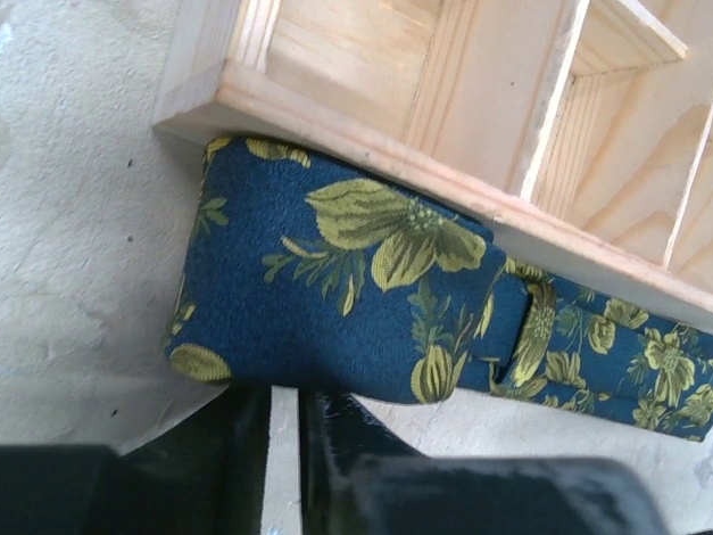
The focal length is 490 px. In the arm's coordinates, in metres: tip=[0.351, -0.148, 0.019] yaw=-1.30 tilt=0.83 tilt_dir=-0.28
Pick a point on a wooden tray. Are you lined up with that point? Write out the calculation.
Wooden tray: at (582, 116)
Going straight down, the gripper lands at: (292, 360)
Error right in the image ≈ 0.123 m
Error up in the image ≈ 0.081 m
Image right, in the arm's axes = (cos(yaw), sin(yaw)) = (cos(-1.30), sin(-1.30)) = (0.267, -0.964)
Image up, in the arm's axes = (-sin(yaw), cos(yaw)) = (0.964, 0.267)
Move = error right * image right + error up * image up = 0.123 * (0.267, -0.964) + 0.081 * (0.964, 0.267) = (0.111, -0.097) m
New position = tip + move = (0.351, -0.148) + (0.111, -0.097) = (0.462, -0.245) m
Length of the move = sqrt(0.111^2 + (-0.097)^2) = 0.147 m
Lined up (within 0.02 m)? 0.147 >= 0.02, so no
